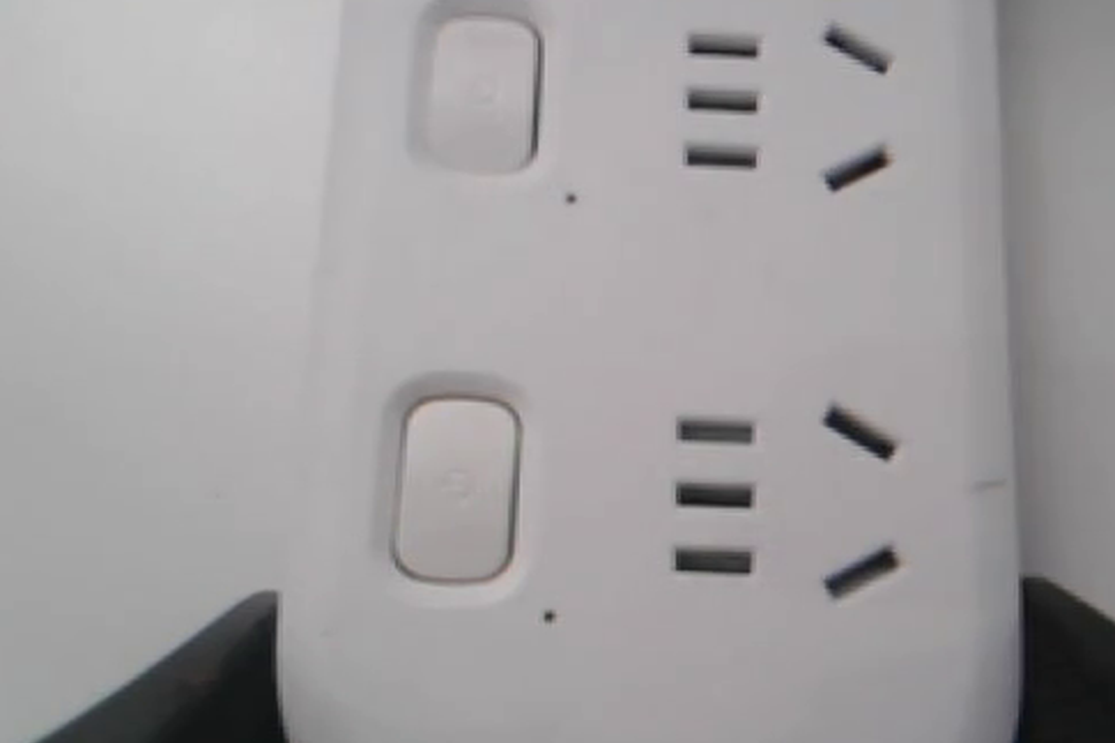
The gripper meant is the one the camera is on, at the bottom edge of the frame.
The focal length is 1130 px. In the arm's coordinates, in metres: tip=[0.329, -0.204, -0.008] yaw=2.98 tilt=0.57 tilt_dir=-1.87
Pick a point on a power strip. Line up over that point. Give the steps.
Power strip: pixel (642, 369)
Going straight down, the gripper lands at: (650, 713)
Gap right in the picture ≈ -0.002 m
Gap up in the picture ≈ 0.032 m
Picture right, in the arm's axes = (cos(yaw), sin(yaw)) = (cos(2.98), sin(2.98)) = (-0.987, 0.161)
Picture up, in the arm's axes = (-sin(yaw), cos(yaw)) = (-0.161, -0.987)
Move = gap right * picture right + gap up * picture up = -0.002 * (-0.987, 0.161) + 0.032 * (-0.161, -0.987) = (-0.003, -0.032) m
New position = tip + move = (0.329, -0.204) + (-0.003, -0.032) = (0.326, -0.236) m
Length of the move = sqrt((-0.003)^2 + (-0.032)^2) = 0.032 m
Lined up before the move (within 0.02 m)? 0.032 >= 0.02, so no
